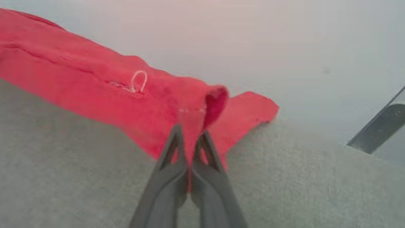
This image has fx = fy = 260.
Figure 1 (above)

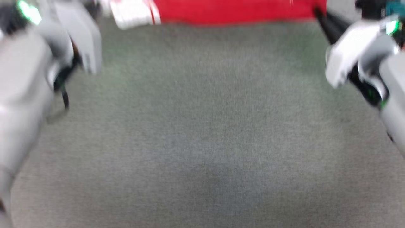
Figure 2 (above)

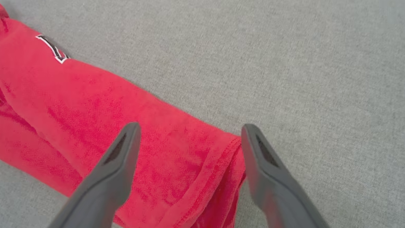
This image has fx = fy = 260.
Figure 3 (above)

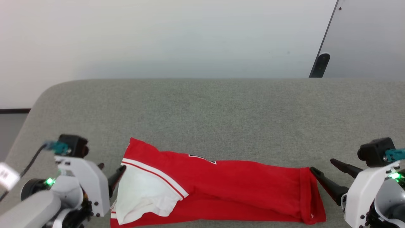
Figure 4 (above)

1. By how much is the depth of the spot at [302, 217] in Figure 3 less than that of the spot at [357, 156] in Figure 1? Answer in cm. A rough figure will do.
15 centimetres
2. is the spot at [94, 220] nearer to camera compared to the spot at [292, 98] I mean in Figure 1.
yes
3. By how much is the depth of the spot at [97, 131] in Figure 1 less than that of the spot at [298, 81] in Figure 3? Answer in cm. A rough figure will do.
5 centimetres
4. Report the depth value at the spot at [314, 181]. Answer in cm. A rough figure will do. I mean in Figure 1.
20 centimetres
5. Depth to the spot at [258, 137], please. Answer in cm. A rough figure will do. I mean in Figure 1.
23 centimetres
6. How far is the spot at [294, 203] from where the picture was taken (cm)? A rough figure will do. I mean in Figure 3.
7 centimetres
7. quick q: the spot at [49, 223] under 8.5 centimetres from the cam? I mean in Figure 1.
no
